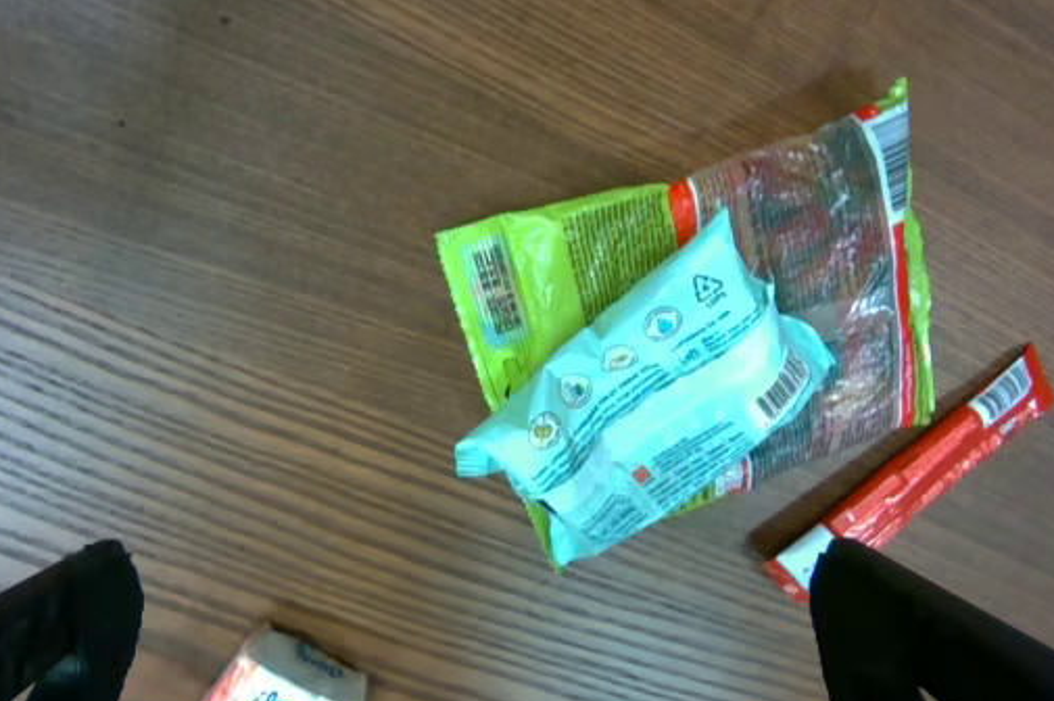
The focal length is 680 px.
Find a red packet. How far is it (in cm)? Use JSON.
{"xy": [869, 516], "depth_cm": 28.9}
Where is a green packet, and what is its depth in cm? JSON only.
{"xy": [541, 263], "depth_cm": 23.5}
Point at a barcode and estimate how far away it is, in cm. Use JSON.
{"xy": [994, 401], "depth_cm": 29.3}
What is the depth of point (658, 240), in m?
0.235
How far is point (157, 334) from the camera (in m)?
0.231
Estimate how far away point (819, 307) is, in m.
0.246
